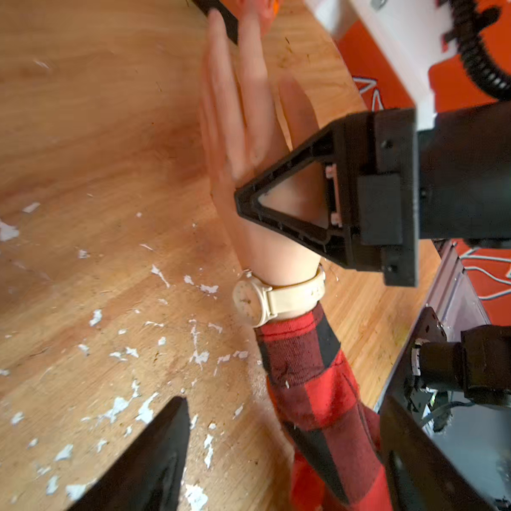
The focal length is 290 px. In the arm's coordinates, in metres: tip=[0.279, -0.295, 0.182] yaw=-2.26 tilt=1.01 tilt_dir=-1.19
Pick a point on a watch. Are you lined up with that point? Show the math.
Watch: at (275, 299)
Where the gripper would land if lowered straight down: (149, 383)
Error right in the picture ≈ 0.048 m
Error up in the picture ≈ 0.051 m
Picture right, in the arm's axes = (cos(yaw), sin(yaw)) = (cos(-2.26), sin(-2.26)) = (-0.636, -0.772)
Picture up, in the arm's axes = (-sin(yaw), cos(yaw)) = (0.772, -0.636)
Move = error right × picture right + error up × picture up = 0.048 × (-0.636, -0.772) + 0.051 × (0.772, -0.636) = (0.009, -0.069) m
New position = tip + move = (0.279, -0.295) + (0.009, -0.069) = (0.288, -0.364) m
Distance to move = √(0.009² + (-0.069)²) = 0.070 m
Lined up (within 0.02 m)? 0.070 ≥ 0.02, so no
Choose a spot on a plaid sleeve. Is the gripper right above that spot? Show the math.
Plaid sleeve: at (311, 377)
Where the gripper would land if lowered straight down: (149, 383)
Error right in the picture ≈ 0.082 m
Error up in the picture ≈ 0.006 m
Picture right, in the arm's axes = (cos(yaw), sin(yaw)) = (cos(-2.26), sin(-2.26)) = (-0.636, -0.772)
Picture up, in the arm's axes = (-sin(yaw), cos(yaw)) = (0.772, -0.636)
Move = error right × picture right + error up × picture up = 0.082 × (-0.636, -0.772) + 0.006 × (0.772, -0.636) = (-0.048, -0.067) m
New position = tip + move = (0.279, -0.295) + (-0.048, -0.067) = (0.231, -0.362) m
Distance to move = √((-0.048)² + (-0.067)²) = 0.082 m
Lined up (within 0.02 m)? 0.082 ≥ 0.02, so no
